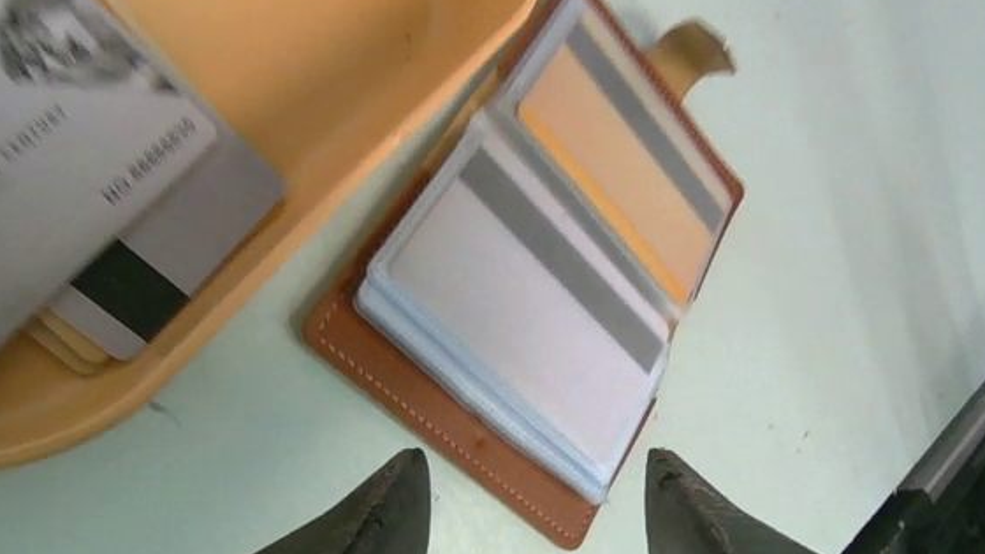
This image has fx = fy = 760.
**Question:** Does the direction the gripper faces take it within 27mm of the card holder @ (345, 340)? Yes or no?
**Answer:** No

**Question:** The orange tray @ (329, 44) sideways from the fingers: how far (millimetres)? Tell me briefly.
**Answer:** Should be 52mm to the left.

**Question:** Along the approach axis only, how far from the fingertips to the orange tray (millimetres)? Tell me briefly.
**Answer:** 102mm or so.

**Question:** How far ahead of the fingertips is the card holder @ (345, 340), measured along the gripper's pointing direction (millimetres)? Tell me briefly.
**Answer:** Looks like 41mm.

